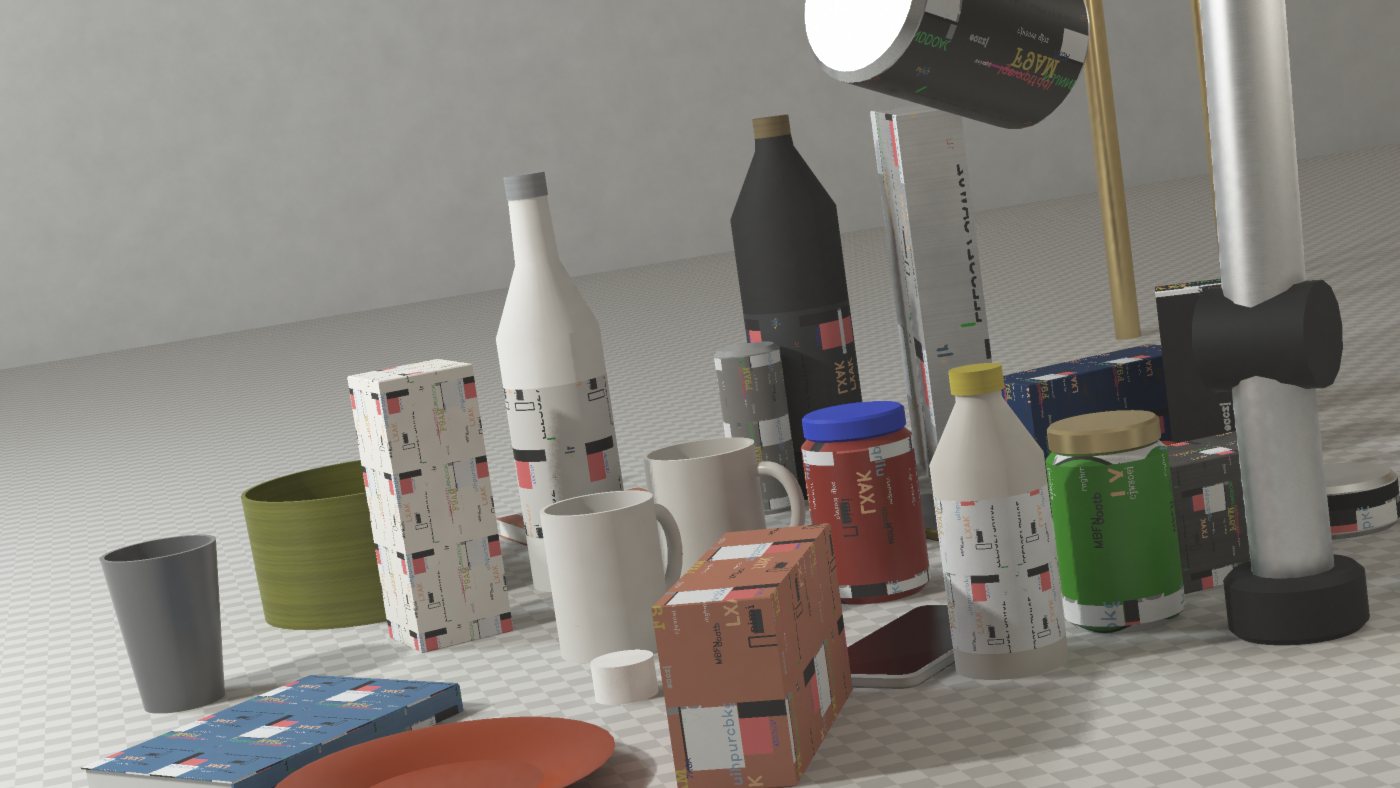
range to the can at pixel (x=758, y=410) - 6.2 feet
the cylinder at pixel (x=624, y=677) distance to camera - 4.6 feet
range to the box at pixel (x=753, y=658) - 3.9 feet
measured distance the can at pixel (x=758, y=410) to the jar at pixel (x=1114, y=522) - 1.8 feet
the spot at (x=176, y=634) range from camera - 5.0 feet
